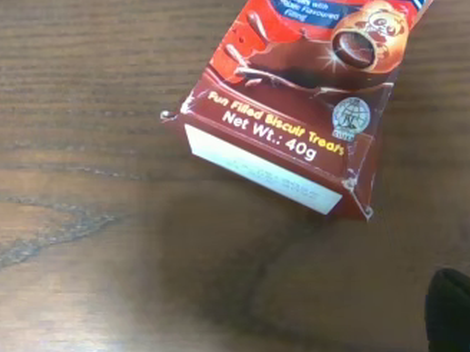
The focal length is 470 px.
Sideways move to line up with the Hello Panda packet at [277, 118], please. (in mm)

right: 25 millimeters

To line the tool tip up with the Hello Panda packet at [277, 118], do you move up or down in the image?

up

